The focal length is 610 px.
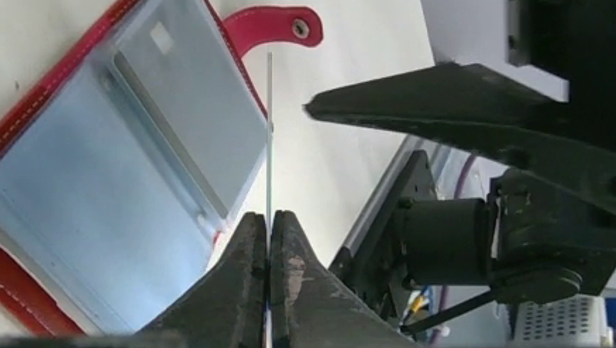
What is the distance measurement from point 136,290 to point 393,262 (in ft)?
0.83

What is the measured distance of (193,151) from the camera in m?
0.24

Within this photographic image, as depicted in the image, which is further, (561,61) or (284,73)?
(284,73)

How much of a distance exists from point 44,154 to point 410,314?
13.07 inches

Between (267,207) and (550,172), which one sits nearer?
(550,172)

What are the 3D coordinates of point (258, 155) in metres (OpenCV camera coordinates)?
(-0.023, -0.009, 0.282)

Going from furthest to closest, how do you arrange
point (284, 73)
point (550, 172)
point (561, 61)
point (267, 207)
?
1. point (284, 73)
2. point (267, 207)
3. point (561, 61)
4. point (550, 172)

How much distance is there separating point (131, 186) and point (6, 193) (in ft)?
0.17

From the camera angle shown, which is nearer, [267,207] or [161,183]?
[161,183]

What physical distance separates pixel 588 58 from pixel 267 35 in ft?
0.49

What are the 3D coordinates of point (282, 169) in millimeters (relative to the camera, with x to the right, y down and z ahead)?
(-14, -3, 328)

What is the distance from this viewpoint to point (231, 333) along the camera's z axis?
77 millimetres

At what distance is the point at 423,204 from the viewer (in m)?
0.45

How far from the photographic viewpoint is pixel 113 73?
0.682 ft

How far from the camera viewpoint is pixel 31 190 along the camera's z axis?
0.582ft

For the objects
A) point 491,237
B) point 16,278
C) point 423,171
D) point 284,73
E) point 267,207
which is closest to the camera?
point 16,278

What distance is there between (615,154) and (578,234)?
0.21 metres

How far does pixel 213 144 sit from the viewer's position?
0.25 meters

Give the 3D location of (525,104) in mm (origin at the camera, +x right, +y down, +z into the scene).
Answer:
(74, -24, 210)

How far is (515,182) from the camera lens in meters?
0.41

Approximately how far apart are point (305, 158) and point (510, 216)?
0.458ft

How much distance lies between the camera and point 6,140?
0.574 ft

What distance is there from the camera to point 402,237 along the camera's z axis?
0.43 metres
